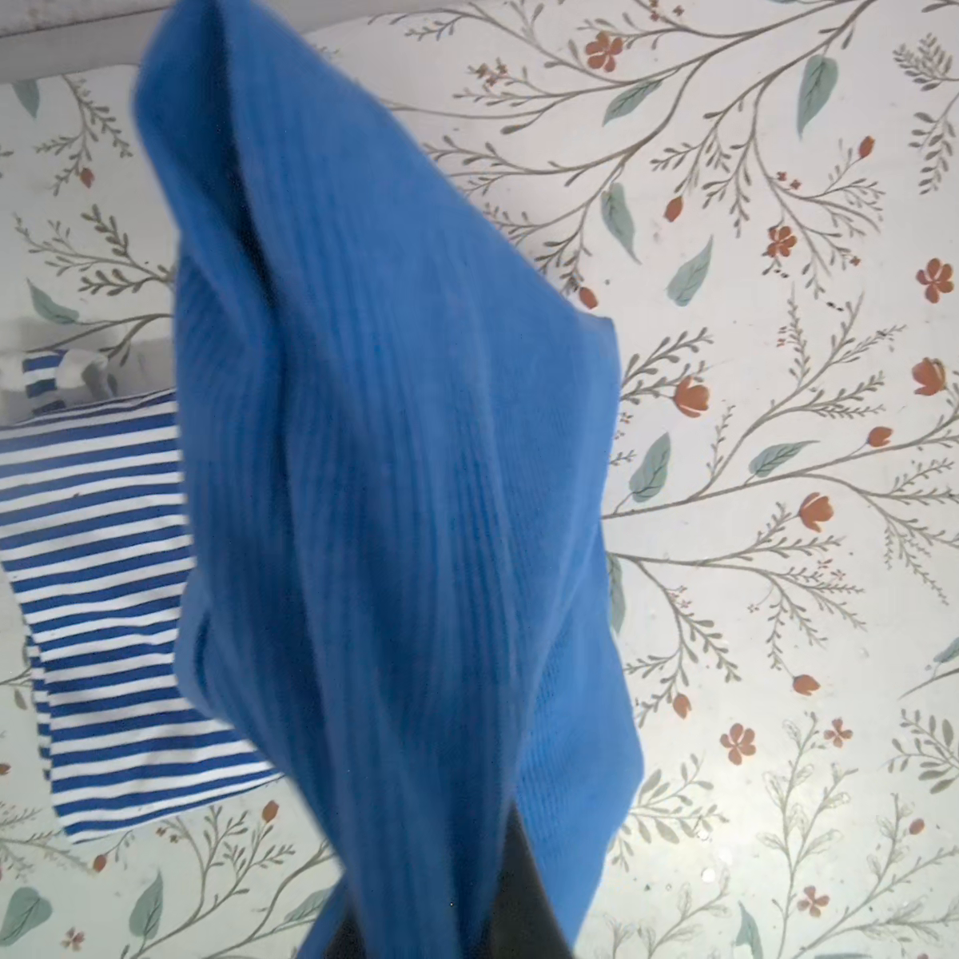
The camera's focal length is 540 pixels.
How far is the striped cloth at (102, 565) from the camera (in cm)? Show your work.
Physical size: about 15.9 cm
Edges: (60, 412), (171, 814)
Size in the image = sqrt((171 - 60)^2 + (814 - 412)^2) = 417 px
Depth = focal length * physical size / size in the image = 540 * 15.9 / 417 = 20.6 cm
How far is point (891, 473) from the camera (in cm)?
24.1
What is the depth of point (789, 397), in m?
0.24
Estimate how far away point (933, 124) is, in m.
0.23
